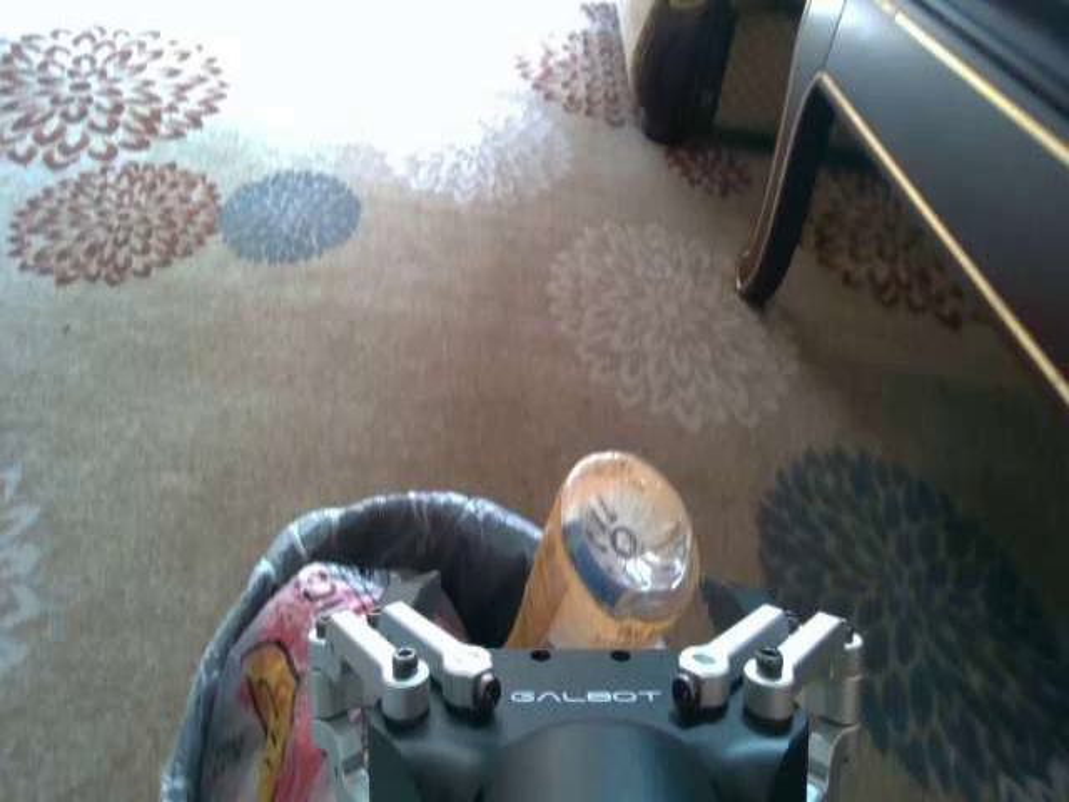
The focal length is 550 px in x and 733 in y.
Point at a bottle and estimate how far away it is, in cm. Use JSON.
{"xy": [610, 543], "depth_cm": 19.9}
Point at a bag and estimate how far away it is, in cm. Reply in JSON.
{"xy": [276, 687], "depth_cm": 24.4}
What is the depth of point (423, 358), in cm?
82.0
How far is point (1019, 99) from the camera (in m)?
0.487
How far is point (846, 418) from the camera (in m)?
0.854
